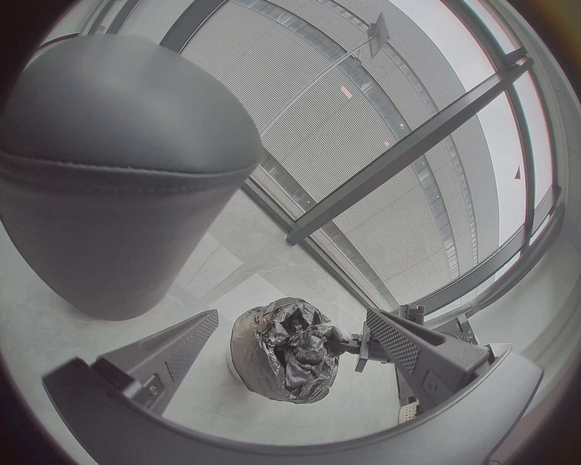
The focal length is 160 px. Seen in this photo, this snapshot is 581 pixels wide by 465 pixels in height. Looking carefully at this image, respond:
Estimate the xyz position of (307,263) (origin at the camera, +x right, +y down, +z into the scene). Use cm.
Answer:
(10.3, 18.2, 94.2)

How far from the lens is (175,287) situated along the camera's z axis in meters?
0.372

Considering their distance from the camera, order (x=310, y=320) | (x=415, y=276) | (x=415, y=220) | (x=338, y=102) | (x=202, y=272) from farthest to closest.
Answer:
(x=415, y=276) → (x=415, y=220) → (x=338, y=102) → (x=202, y=272) → (x=310, y=320)

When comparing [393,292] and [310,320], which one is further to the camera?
[393,292]

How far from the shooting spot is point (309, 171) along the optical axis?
0.847 metres

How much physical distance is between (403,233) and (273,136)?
40.35 inches

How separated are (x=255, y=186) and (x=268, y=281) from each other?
565 mm

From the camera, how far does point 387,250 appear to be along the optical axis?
1012 millimetres

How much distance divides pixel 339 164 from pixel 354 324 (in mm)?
1036

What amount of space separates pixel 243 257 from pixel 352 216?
2.261 ft

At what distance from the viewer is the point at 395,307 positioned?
4.350ft

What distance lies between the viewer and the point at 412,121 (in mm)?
567

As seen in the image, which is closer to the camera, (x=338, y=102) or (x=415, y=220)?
(x=338, y=102)

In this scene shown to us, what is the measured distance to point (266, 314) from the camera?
297mm

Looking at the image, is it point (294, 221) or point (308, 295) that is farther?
point (294, 221)

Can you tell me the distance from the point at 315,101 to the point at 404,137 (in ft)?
1.622

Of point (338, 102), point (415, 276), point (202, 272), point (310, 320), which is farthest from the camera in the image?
point (415, 276)

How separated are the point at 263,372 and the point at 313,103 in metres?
1.016

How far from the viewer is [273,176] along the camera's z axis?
901 millimetres

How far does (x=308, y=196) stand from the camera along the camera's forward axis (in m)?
0.934

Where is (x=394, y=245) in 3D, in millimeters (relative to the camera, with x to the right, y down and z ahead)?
(733, 83, 979)

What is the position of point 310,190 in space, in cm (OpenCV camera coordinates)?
(11.9, -25.2, 90.7)

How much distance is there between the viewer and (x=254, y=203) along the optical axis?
0.884 meters
